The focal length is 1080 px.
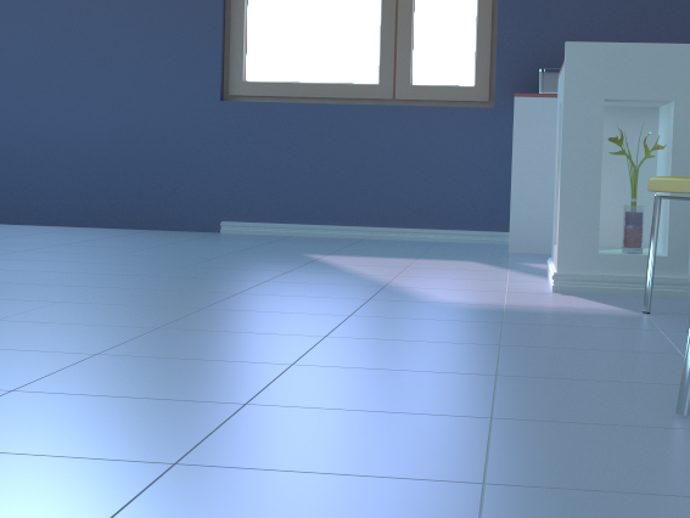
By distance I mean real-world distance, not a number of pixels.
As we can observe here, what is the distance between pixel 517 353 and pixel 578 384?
33 cm

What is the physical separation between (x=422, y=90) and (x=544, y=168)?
992 mm

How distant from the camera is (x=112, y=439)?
149 cm

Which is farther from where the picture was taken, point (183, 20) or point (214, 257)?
point (183, 20)

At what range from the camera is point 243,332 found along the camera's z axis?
2.45 metres

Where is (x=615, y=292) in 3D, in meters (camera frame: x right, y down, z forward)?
(0.86, 0.11, 3.40)

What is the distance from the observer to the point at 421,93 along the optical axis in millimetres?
5688

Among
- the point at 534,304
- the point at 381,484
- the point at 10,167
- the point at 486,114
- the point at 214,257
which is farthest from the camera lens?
the point at 10,167

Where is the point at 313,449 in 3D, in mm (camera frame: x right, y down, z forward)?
(-42, 255, 1464)

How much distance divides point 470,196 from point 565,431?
13.5 ft

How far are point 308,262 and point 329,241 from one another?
121cm

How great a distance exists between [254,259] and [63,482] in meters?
3.03

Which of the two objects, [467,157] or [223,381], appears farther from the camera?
[467,157]

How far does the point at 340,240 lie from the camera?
5.58 metres

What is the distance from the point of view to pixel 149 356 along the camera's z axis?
6.96ft

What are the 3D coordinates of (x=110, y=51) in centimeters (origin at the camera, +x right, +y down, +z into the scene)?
(-127, -113, 590)

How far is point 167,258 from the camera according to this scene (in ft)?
14.0

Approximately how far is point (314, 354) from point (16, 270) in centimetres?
180

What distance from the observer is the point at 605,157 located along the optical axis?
12.2 feet

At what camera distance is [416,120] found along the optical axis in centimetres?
566

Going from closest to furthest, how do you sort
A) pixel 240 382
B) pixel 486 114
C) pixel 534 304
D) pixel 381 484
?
pixel 381 484, pixel 240 382, pixel 534 304, pixel 486 114

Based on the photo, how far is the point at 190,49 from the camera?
583 cm

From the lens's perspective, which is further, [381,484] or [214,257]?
[214,257]
